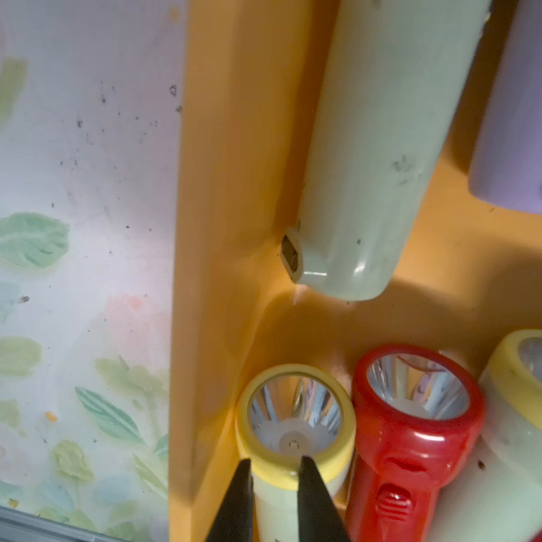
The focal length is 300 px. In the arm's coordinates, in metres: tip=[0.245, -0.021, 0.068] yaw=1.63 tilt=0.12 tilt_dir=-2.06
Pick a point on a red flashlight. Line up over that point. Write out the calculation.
Red flashlight: pixel (418, 398)
Spot straight below the gripper: (275, 458)
Gap right in the picture ~ 0.051 m
Gap up in the picture ~ 0.004 m
Picture right, in the arm's axes = (cos(yaw), sin(yaw)) = (cos(1.63), sin(1.63)) = (-0.059, 0.998)
Picture up, in the arm's axes = (-sin(yaw), cos(yaw)) = (-0.998, -0.059)
Move = gap right * picture right + gap up * picture up = 0.051 * (-0.059, 0.998) + 0.004 * (-0.998, -0.059) = (-0.007, 0.051) m
Goal = tip + move = (0.245, -0.021) + (-0.007, 0.051) = (0.238, 0.030) m
Length of the move = sqrt((-0.007)**2 + 0.051**2) = 0.051 m
Lined up before moving (within 0.02 m)? 0.051 >= 0.02, so no
